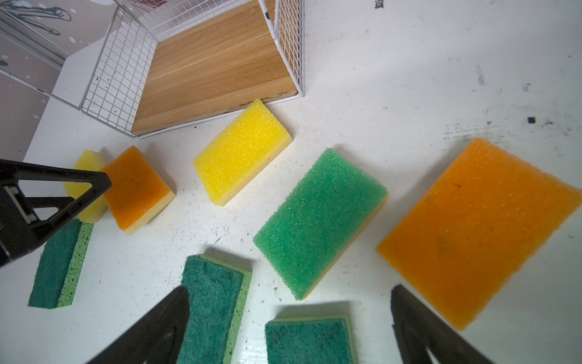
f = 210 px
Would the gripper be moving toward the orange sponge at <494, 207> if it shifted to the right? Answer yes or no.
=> yes
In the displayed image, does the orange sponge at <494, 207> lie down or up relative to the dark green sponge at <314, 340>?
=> up
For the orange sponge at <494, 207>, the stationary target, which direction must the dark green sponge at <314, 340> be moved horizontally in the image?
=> right
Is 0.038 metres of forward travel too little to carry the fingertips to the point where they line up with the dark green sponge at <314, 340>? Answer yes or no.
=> no
